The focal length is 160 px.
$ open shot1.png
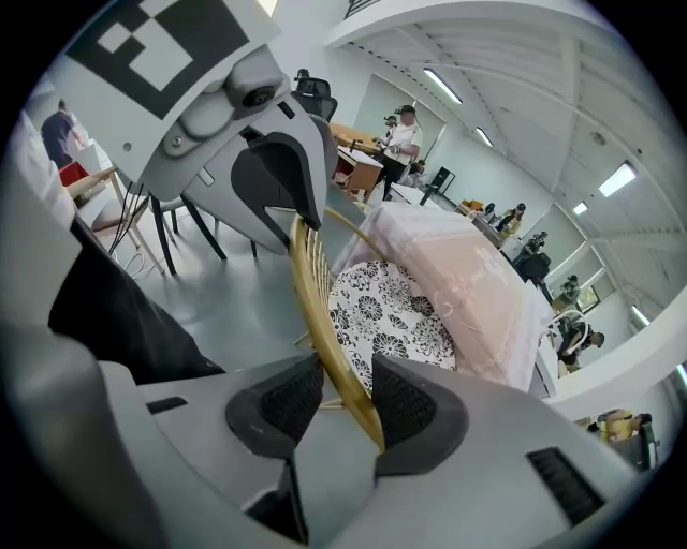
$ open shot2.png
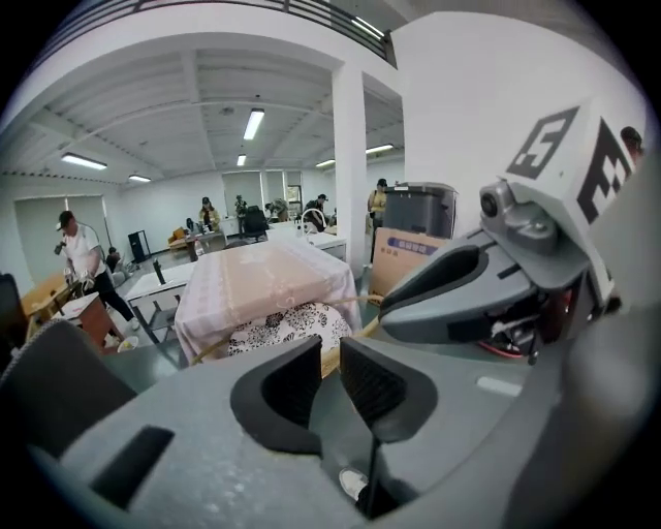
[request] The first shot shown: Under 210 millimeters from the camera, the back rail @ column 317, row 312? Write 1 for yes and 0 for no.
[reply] 1
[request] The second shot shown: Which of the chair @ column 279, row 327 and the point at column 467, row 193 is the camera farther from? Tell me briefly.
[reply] The point at column 467, row 193.
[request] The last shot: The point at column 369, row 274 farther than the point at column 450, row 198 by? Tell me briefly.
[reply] 883 millimeters, approximately.
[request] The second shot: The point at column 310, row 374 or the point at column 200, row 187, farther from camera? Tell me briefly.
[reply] The point at column 200, row 187.
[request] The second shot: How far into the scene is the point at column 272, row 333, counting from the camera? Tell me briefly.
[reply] It's 524 millimeters away.
